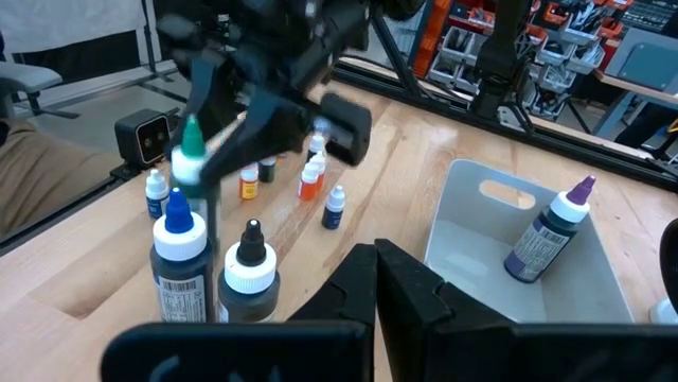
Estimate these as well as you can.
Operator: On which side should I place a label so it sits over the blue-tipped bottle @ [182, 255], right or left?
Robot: left
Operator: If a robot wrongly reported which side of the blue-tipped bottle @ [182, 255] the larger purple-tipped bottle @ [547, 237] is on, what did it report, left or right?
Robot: left
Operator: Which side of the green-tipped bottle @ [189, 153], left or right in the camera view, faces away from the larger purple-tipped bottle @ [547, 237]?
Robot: left
